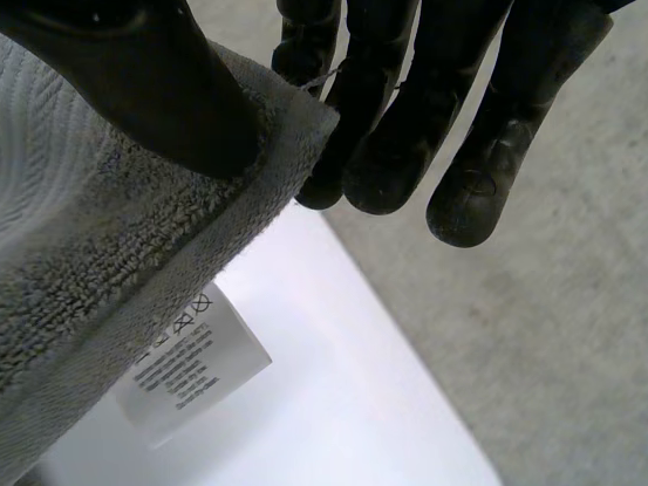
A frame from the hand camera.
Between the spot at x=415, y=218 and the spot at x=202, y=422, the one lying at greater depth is the spot at x=415, y=218.
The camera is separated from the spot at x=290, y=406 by 425 millimeters.
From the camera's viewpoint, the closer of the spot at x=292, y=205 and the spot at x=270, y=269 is the spot at x=270, y=269.
